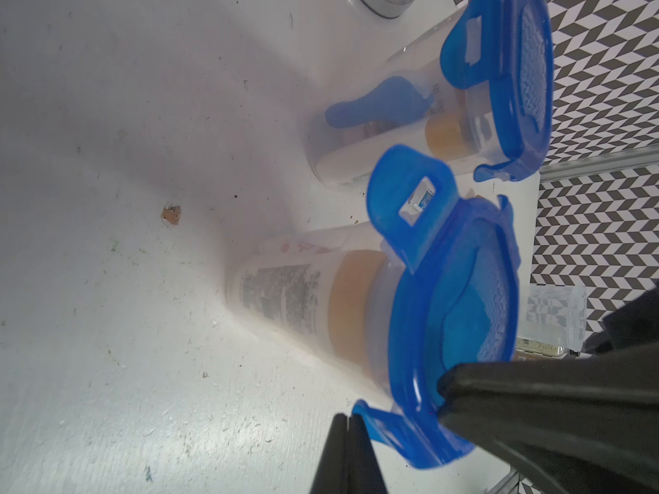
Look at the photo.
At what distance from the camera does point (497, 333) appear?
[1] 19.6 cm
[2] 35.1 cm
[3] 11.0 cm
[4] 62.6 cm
[3] 11.0 cm
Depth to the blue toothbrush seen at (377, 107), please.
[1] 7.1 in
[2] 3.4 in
[1] 7.1 in
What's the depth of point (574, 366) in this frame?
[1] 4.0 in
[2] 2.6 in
[2] 2.6 in
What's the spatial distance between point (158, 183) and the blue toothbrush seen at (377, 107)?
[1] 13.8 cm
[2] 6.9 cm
[1] 13.8 cm
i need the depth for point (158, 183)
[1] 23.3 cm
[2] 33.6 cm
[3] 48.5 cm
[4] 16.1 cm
[4] 16.1 cm
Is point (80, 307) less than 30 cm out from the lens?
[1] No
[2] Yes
[2] Yes
